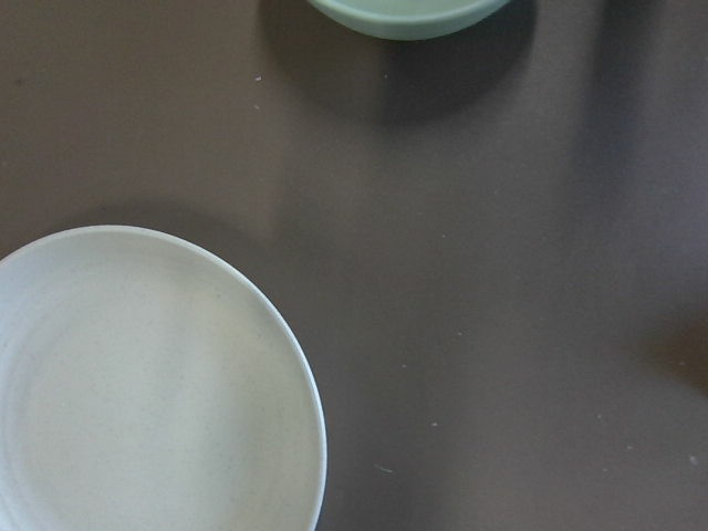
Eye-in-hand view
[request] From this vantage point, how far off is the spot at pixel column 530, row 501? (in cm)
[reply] 23.7 centimeters
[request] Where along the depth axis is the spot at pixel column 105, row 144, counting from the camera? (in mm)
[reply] 266 millimeters
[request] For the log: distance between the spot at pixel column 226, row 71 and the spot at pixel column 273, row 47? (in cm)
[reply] 2.7 centimeters
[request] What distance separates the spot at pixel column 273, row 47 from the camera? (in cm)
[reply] 25.7 centimeters
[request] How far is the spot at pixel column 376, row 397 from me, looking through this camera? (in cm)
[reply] 24.7 centimeters
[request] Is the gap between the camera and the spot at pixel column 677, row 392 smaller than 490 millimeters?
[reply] yep
